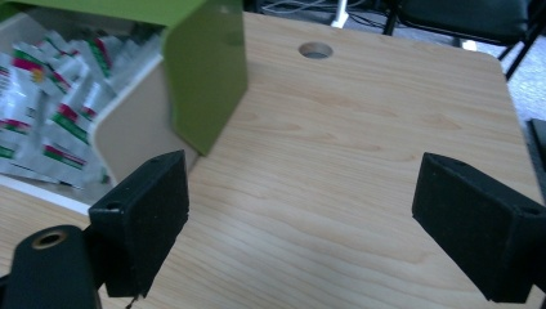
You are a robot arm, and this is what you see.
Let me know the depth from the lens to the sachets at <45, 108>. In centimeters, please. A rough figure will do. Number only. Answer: 18
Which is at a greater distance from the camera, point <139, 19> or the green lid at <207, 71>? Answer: green lid at <207, 71>
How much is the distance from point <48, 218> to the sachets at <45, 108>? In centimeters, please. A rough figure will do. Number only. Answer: 10
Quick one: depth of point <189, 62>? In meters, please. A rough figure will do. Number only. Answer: 0.20
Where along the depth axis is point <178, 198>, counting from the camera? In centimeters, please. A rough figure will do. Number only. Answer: 9
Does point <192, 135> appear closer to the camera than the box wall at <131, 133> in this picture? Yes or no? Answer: No.
